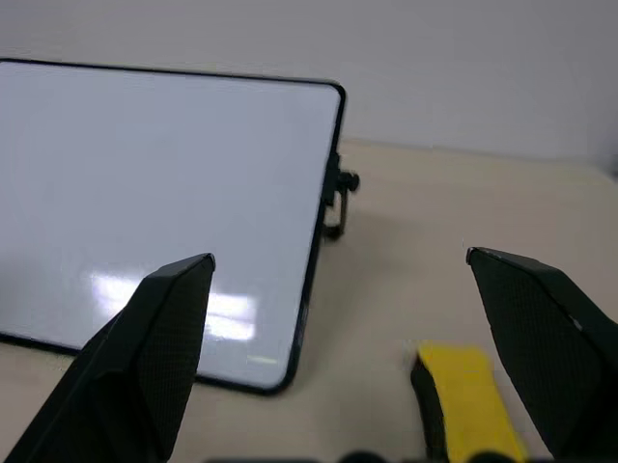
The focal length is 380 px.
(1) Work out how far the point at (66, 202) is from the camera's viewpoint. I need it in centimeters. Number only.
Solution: 25.2
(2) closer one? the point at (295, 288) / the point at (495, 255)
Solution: point at (495, 255)
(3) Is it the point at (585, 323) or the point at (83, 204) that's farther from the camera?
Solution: point at (83, 204)
